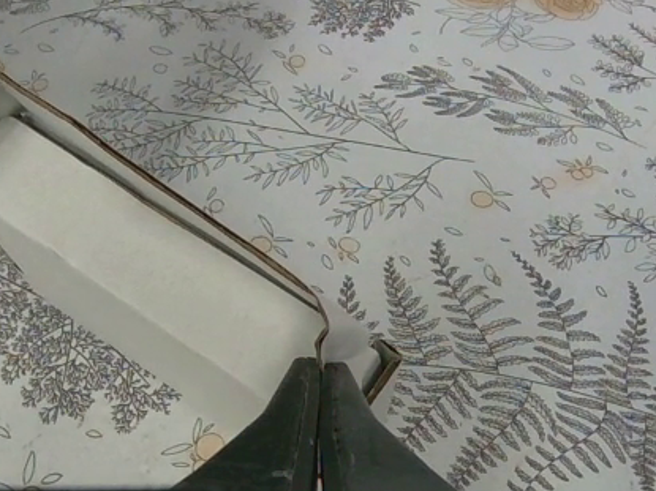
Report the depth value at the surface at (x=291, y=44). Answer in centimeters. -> 32.0 centimeters.
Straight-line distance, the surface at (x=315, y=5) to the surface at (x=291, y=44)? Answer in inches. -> 1.1 inches.
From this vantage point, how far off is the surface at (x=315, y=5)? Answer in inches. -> 13.1 inches.
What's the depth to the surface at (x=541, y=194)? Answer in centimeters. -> 27.2 centimeters.
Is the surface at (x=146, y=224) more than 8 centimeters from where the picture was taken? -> Yes.
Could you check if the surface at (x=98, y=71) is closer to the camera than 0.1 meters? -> No.
